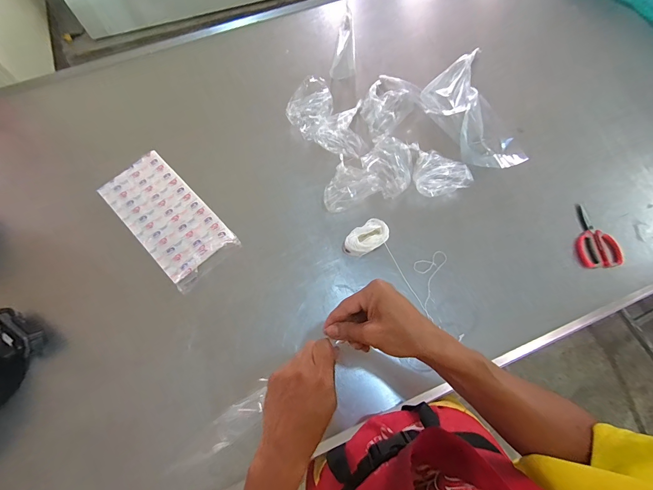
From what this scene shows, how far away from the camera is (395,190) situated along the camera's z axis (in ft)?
2.319

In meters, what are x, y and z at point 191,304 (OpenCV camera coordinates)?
(-0.268, 0.118, 0.636)

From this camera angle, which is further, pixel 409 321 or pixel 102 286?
pixel 102 286

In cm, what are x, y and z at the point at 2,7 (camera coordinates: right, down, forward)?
(-155.0, -113.9, 152.1)

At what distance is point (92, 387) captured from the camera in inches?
23.17

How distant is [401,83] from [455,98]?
0.143 m

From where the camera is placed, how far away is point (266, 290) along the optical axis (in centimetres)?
65.9

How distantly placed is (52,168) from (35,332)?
0.400 m

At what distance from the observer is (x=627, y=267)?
65.7 cm

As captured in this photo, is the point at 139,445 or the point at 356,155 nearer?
the point at 139,445

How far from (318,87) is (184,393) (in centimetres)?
71.0

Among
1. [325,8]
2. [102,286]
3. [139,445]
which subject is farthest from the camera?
[325,8]

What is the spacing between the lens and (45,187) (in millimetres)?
747

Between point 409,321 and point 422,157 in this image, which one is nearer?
point 409,321

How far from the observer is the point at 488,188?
0.725 metres

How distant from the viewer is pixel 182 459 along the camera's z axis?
0.549 meters

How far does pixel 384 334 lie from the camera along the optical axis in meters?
0.337

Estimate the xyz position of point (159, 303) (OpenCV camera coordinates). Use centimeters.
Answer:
(-33.3, 11.7, 63.5)

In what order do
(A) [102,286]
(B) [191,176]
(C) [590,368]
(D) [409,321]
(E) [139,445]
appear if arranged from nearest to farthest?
(D) [409,321]
(E) [139,445]
(A) [102,286]
(B) [191,176]
(C) [590,368]

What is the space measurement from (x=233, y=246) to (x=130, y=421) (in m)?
0.365

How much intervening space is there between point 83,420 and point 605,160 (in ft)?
4.017

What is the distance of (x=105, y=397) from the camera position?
1.919 feet

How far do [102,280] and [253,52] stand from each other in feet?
2.330
